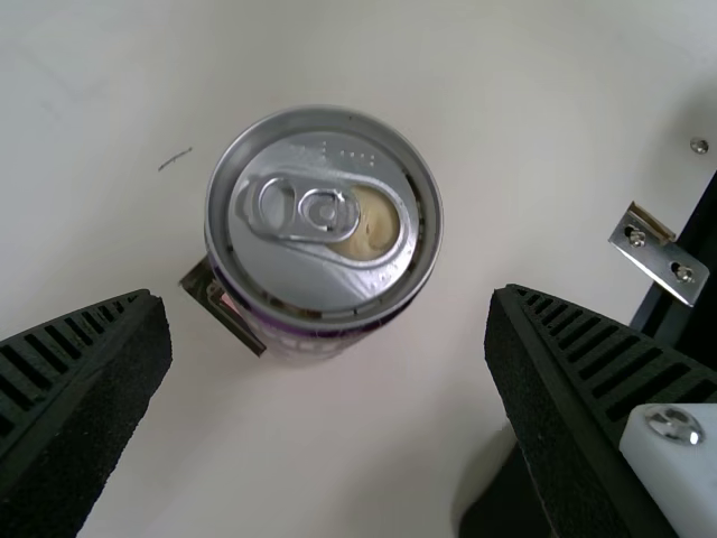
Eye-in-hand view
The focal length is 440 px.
Say which is more distant from the camera: point (679, 240) or point (481, 490).

Point (679, 240)

Is it point (76, 58) or point (176, 414) that's closer to the camera?

Point (176, 414)

Check which of point (580, 102) and point (123, 161) is farther from the camera.

Point (580, 102)

Compute the depth of point (407, 17) in camera coordinates. Report lengths in mm.

Roughly 309 mm

what's the real distance point (76, 58) to point (679, 240)
Report lengths in mm.

Roughly 409 mm

